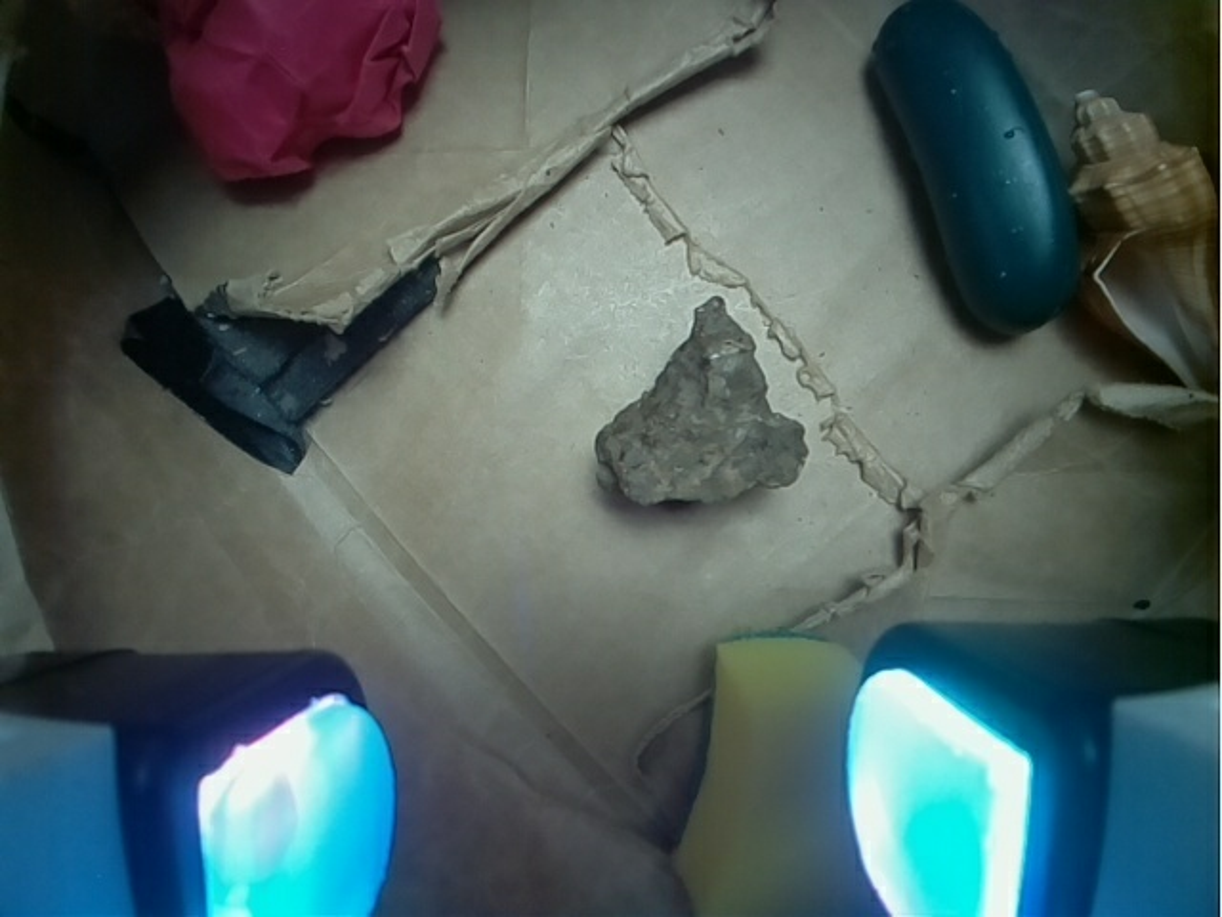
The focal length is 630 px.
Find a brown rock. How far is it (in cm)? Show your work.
Location: (701, 415)
Opposite edges: (653, 385), (780, 486)
Size in the image = √((780 − 653)² + (486 − 385)²) = 162 px
Actual size ≈ 2.8 cm
Distance = focal length × actual size ÷ size in the image = 630 × 2.8 ÷ 162 = 10.9 cm
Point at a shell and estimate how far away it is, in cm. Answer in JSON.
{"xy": [1142, 211], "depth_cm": 10.5}
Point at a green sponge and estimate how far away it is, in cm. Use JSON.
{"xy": [774, 782], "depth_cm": 9.8}
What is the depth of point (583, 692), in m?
0.136
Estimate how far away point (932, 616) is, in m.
0.130
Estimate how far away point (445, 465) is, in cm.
13.7
